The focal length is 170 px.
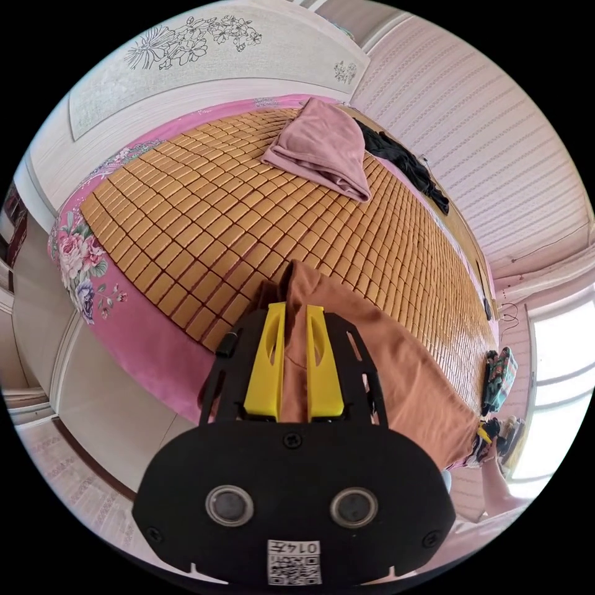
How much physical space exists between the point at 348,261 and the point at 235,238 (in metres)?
0.19

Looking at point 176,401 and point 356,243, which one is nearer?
point 176,401

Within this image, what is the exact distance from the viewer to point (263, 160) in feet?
0.87

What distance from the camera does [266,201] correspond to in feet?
0.84

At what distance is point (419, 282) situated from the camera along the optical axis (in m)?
0.37

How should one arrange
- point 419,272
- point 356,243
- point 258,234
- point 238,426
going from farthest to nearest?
point 419,272, point 356,243, point 258,234, point 238,426

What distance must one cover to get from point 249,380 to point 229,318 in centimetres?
14.1

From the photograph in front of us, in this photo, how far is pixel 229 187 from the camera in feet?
0.77

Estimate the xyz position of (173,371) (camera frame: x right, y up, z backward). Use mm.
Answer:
(-146, -80, -164)

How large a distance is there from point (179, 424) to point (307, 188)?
0.87 metres

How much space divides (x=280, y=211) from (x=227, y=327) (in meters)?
0.20

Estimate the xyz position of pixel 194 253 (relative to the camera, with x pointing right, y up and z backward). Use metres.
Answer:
(-0.134, 0.064, -0.196)

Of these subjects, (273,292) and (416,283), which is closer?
(273,292)

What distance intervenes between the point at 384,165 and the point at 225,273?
0.74 meters

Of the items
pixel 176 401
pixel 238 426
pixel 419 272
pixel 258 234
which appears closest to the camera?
pixel 238 426

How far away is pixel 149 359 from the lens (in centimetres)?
15.6

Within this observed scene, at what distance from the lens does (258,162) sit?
0.27 metres

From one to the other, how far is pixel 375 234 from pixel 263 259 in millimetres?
264

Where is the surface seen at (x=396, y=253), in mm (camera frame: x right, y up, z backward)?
(228, 114, -357)

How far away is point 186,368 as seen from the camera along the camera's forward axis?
16.9 centimetres

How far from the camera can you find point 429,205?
617mm

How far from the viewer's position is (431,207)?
2.027 ft

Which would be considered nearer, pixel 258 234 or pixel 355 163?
pixel 258 234
